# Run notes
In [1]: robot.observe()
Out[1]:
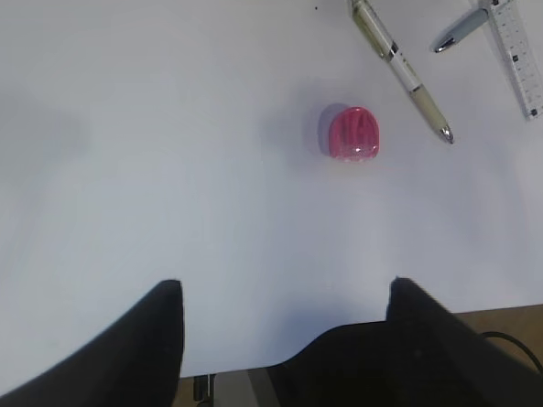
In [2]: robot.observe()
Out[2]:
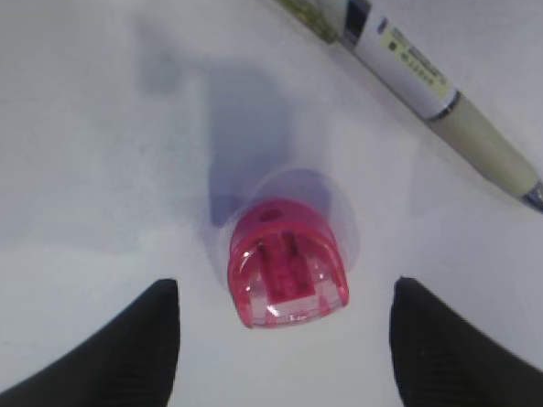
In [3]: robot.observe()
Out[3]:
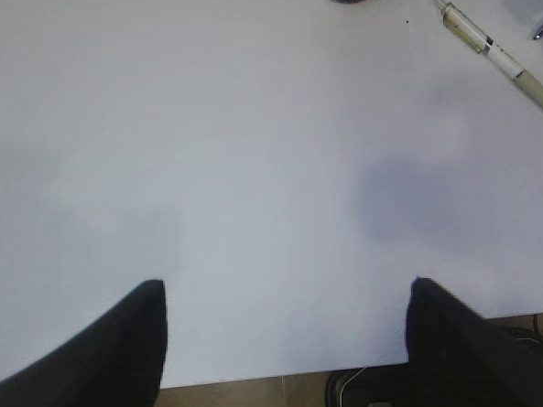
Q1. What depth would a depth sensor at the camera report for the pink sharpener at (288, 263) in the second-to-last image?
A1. The pink sharpener at (288, 263) in the second-to-last image is at a depth of 13.8 centimeters.

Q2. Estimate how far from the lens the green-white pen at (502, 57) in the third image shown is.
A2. The green-white pen at (502, 57) in the third image shown is at a depth of 36.5 centimeters.

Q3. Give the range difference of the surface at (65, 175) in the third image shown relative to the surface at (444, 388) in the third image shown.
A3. The surface at (65, 175) in the third image shown is more remote from the camera than the surface at (444, 388) in the third image shown by 28.6 centimeters.

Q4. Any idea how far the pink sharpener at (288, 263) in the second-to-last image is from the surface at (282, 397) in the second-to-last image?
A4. The 3D distance between the pink sharpener at (288, 263) in the second-to-last image and the surface at (282, 397) in the second-to-last image comes to 7.5 centimeters.

